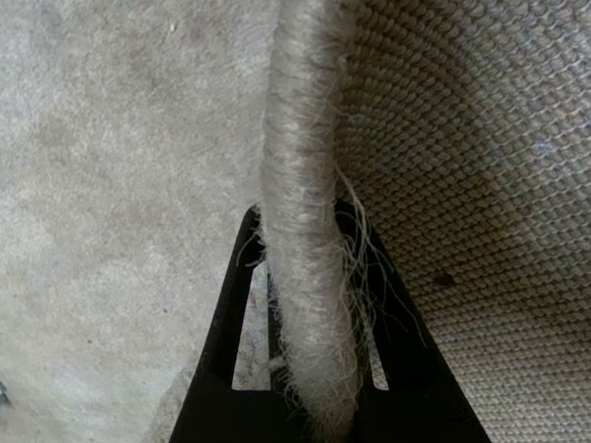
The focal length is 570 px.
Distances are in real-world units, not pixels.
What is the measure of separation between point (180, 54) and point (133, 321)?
22.7 centimetres

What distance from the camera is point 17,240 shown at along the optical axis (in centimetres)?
40.7

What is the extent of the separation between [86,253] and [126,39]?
171 millimetres

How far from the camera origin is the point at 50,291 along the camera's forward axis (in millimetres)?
434

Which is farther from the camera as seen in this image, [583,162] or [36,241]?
[36,241]

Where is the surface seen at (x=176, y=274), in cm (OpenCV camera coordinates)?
(-7.8, 3.5, 36.8)

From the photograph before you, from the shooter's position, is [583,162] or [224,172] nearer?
[583,162]

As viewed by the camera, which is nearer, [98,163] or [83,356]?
[98,163]

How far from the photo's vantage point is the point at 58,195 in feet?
1.179

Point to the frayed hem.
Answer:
(297, 95)

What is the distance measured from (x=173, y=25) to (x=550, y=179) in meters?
0.173

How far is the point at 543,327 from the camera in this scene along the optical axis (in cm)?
21.3

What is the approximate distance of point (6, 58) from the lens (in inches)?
11.99

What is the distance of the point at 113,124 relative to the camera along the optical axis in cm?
30.8

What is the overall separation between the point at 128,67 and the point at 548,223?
0.669 feet

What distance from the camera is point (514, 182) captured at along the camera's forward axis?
0.195 metres

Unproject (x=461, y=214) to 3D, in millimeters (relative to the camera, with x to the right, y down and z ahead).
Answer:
(57, -2, 203)

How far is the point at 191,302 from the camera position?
14.99 inches
